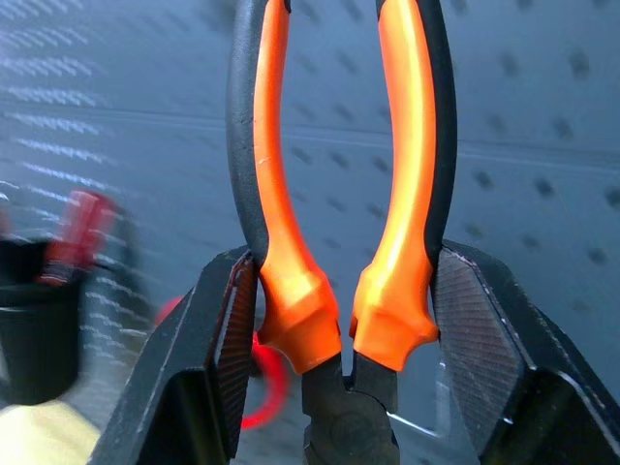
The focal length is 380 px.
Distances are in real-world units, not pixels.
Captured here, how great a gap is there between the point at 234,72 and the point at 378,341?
67 millimetres

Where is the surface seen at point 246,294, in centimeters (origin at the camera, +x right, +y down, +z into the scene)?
(-1.2, 1.3, 8.3)

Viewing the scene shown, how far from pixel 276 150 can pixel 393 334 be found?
0.049 m

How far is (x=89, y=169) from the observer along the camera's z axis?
0.331 metres

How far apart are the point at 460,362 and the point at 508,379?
0.017m

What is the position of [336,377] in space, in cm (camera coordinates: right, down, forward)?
(0.7, 3.3, 8.7)

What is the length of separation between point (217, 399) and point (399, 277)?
0.045 metres

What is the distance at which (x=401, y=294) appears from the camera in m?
0.084

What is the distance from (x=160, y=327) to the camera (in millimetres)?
68

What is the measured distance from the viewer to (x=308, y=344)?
0.282 ft

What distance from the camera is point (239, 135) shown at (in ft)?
0.276

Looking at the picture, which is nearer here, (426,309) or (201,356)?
(201,356)

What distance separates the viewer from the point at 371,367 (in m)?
0.085

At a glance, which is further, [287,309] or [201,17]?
[201,17]

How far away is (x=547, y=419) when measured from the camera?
0.195ft

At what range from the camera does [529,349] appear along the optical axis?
0.198 feet

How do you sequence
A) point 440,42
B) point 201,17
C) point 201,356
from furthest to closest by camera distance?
point 201,17
point 440,42
point 201,356

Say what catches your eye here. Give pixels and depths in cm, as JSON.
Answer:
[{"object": "orange-and-black-handled pliers", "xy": [409, 184], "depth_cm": 8.4}]
